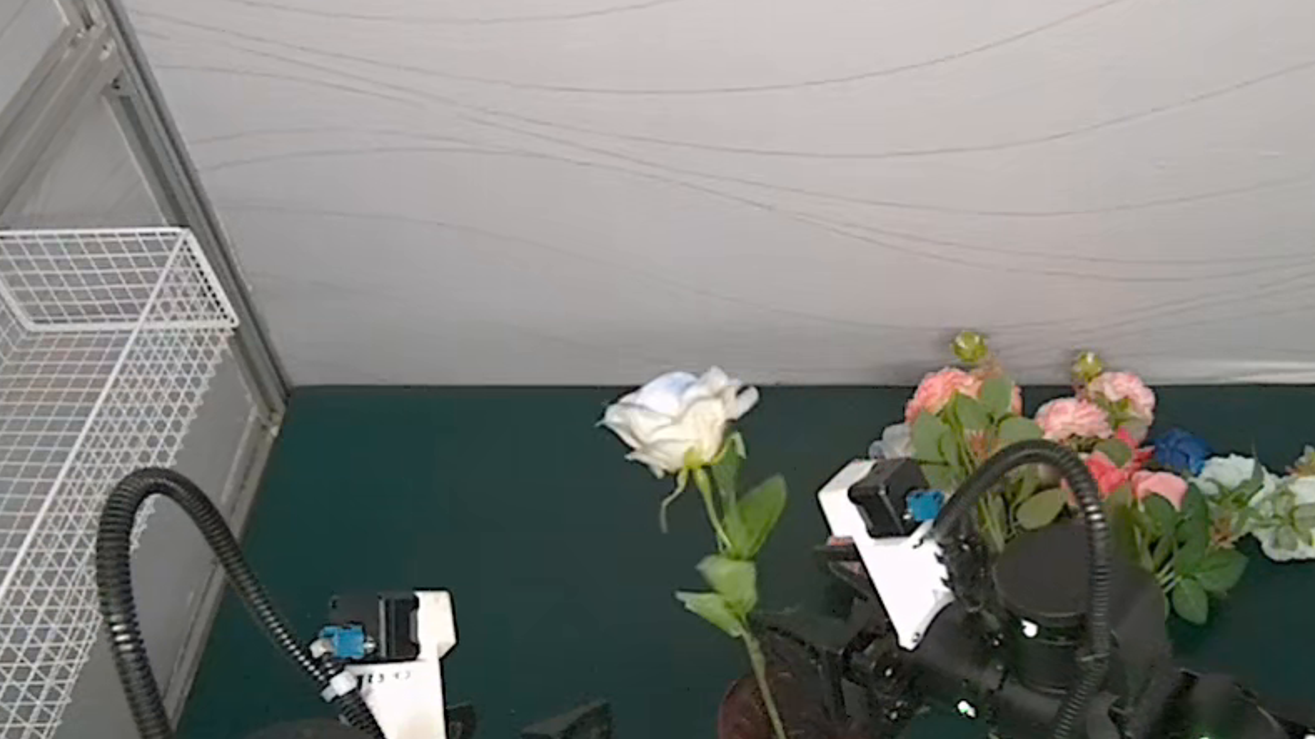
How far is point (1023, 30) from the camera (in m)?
0.977
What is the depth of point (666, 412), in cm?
68.1
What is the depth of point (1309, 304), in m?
1.214
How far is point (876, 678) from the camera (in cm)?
61.3
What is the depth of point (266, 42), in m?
0.979
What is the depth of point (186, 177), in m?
1.063
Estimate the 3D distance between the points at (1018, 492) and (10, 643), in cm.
75.6
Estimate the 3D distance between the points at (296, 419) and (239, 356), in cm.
8.4
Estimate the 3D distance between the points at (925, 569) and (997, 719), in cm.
8.2
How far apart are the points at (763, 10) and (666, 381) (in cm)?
41.8
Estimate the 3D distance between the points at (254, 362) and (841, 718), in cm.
84.7
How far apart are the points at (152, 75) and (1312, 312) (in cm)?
107.6
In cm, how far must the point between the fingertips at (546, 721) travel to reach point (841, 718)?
15.8
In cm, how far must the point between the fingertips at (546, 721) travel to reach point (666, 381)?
19.7
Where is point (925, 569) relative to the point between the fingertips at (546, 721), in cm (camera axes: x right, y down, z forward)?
19.8, -8.4, -4.5
